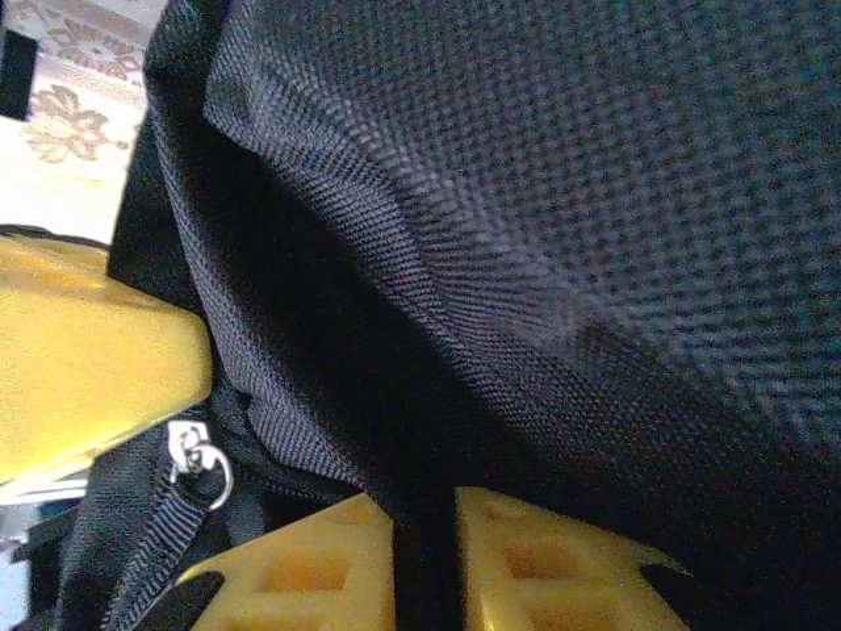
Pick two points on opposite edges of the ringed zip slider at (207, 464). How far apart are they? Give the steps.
True span ≈ 1.1 cm
Endpoints: (173, 466), (229, 463)
Apparent span = √((229 - 173)² + (466 - 463)²) = 56 px
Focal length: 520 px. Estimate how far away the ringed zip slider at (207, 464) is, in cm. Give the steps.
Distance from the camera = focal length × true span / apparent span = 520 × 1.1 / 56 = 10.2 cm
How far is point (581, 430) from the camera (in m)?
0.068
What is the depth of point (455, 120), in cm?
5.6
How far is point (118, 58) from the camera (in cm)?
42.3
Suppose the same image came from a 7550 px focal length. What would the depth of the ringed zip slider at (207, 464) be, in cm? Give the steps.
Distance from the camera = focal length × true span / apparent span = 7550 × 1.1 / 56 = 148.3 cm
